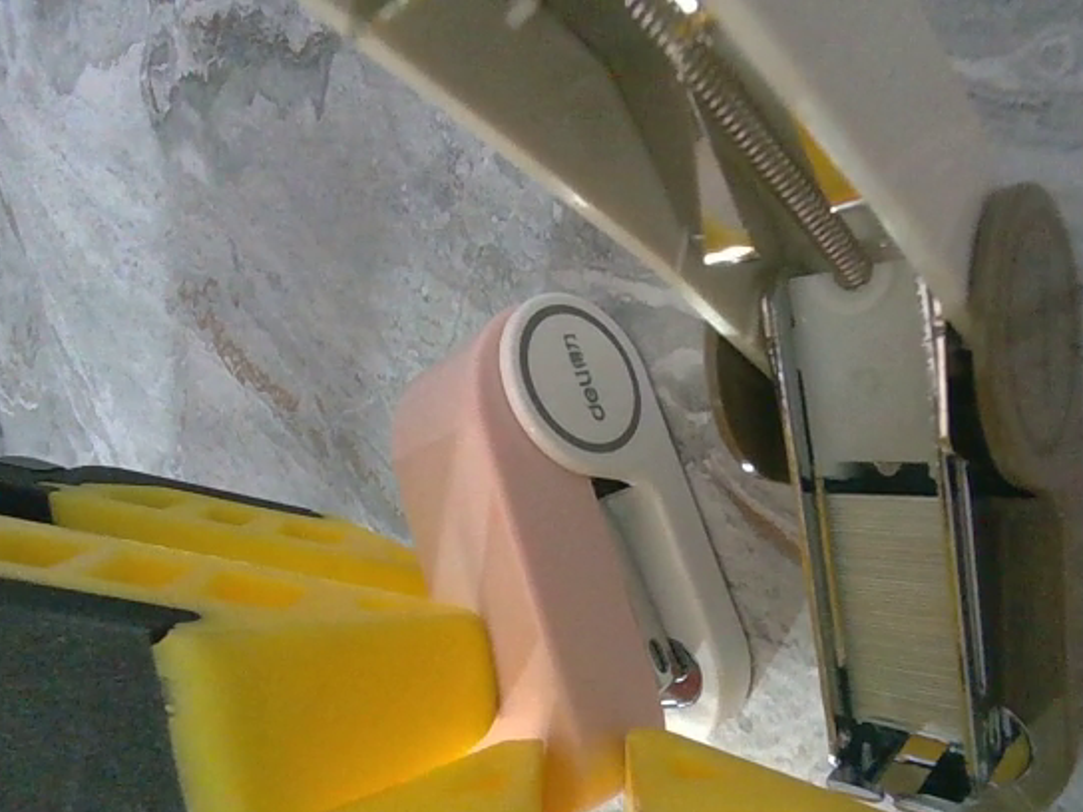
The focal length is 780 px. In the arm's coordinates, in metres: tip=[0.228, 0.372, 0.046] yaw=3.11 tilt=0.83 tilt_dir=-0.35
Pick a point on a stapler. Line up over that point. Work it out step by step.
Stapler: at (596, 397)
Going straight down, the gripper lands at: (586, 770)
Offset right in the picture ~ -0.013 m
Offset up in the picture ~ 0.043 m
Picture right, in the arm's axes = (cos(yaw), sin(yaw)) = (cos(3.11), sin(3.11)) = (-1.000, 0.032)
Picture up, in the arm's axes = (-sin(yaw), cos(yaw)) = (-0.032, -1.000)
Move = offset right * picture right + offset up * picture up = -0.013 * (-1.000, 0.032) + 0.043 * (-0.032, -1.000) = (0.012, -0.043) m
Goal = tip + move = (0.228, 0.372) + (0.012, -0.043) = (0.240, 0.329) m
Length of the move = sqrt(0.012**2 + (-0.043)**2) = 0.045 m
Already lined up (within 0.02 m)? 0.045 >= 0.02, so no
